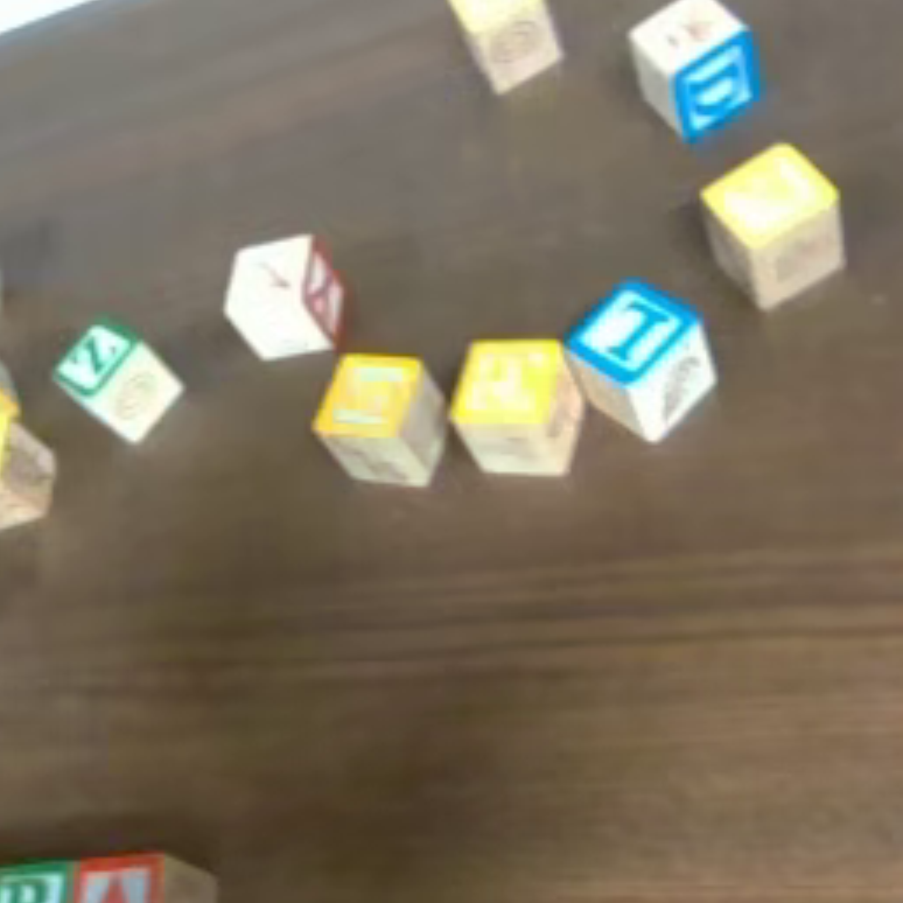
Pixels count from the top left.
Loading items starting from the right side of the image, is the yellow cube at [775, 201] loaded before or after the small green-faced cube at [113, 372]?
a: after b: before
b
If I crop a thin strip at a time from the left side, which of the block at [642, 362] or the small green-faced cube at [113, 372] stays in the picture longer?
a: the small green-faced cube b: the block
b
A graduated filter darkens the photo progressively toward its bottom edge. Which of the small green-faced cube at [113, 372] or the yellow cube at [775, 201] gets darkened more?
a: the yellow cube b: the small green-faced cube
b
